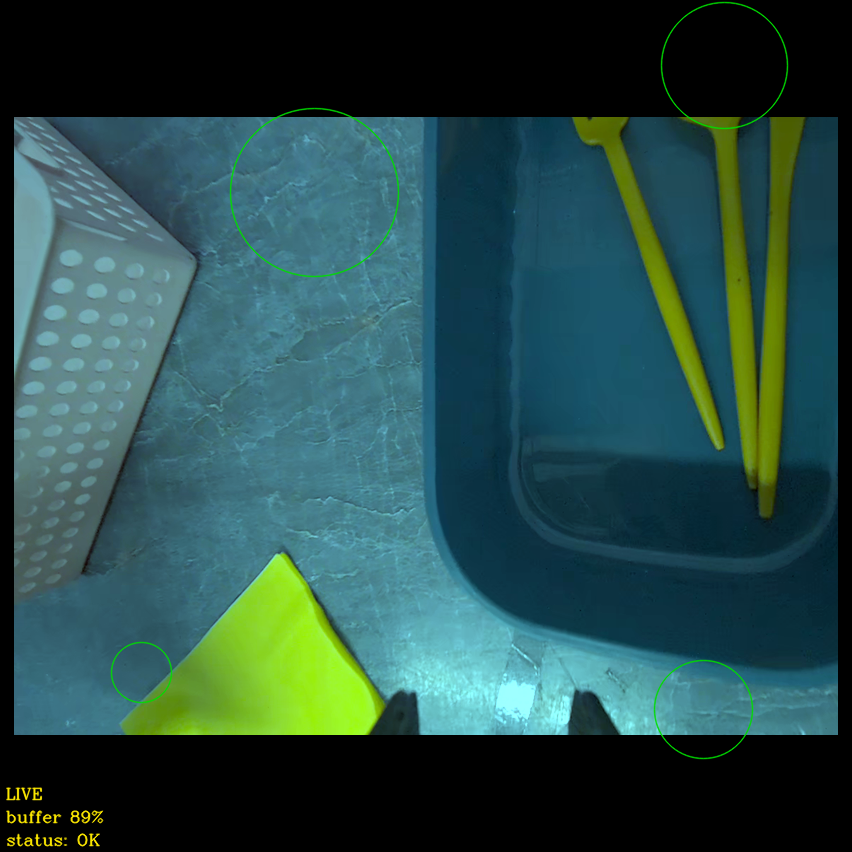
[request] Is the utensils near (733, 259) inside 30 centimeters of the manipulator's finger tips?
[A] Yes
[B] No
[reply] A
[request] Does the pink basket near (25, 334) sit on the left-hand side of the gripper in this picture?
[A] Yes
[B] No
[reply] A
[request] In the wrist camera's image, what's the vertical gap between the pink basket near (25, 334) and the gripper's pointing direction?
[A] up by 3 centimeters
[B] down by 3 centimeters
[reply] A
